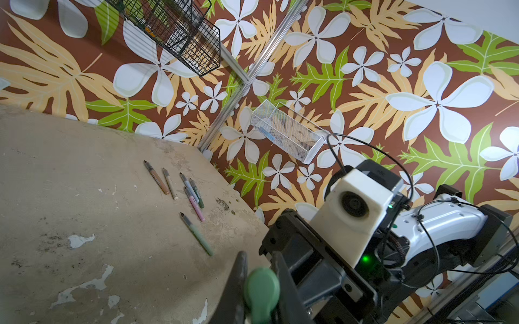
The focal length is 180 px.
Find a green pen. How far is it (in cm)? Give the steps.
Pixel: (193, 228)
Edges: (180, 212), (212, 254)
Size in pixels = √((212 − 180)² + (254 − 212)²) = 53 px
Real size ≈ 12.2 cm
Depth = focal length × real size / size in pixels = 180 × 12.2 / 53 = 41.4 cm
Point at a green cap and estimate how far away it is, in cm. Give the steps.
Pixel: (262, 284)
Edges: (244, 295), (279, 295)
Size in pixels = 279 − 244 = 35 px
Real size ≈ 1.2 cm
Depth = focal length × real size / size in pixels = 180 × 1.2 / 35 = 6.2 cm
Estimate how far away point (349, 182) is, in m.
0.126
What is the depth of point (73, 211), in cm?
28.9
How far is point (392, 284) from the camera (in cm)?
23.5
